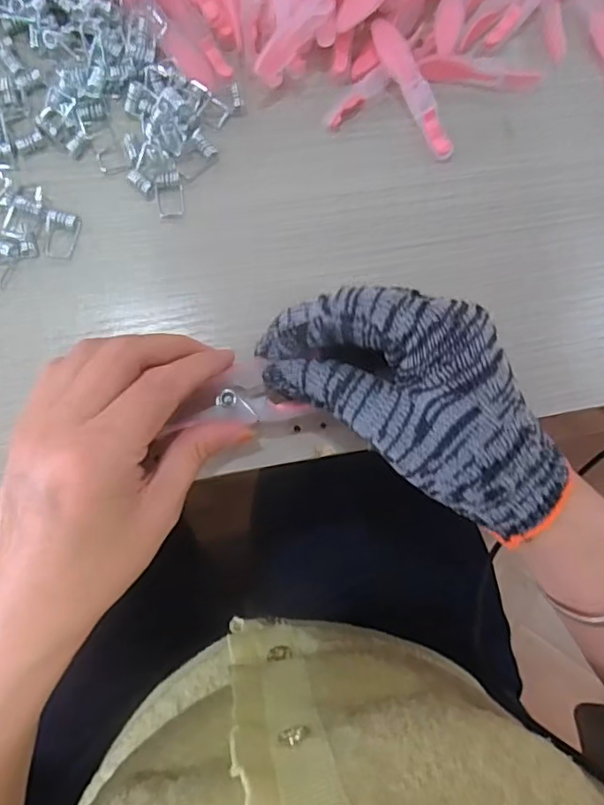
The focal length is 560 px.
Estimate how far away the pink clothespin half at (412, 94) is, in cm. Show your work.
Edges: (377, 18), (448, 157)
Actual span ≈ 8.4 cm
Span in pixels = √((448 - 377)² + (157 - 18)²) = 156 px
Distance from the camera = focal length · actual span / span in pixels = 560 · 8.4 / 156 = 30.2 cm
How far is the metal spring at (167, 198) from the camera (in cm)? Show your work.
Edges: (167, 172), (171, 219)
Actual span ≈ 2.4 cm
Span in pixels = √((171 - 167)² + (219 - 172)²) = 47 px
Distance from the camera = focal length · actual span / span in pixels = 560 · 2.4 / 47 = 28.6 cm
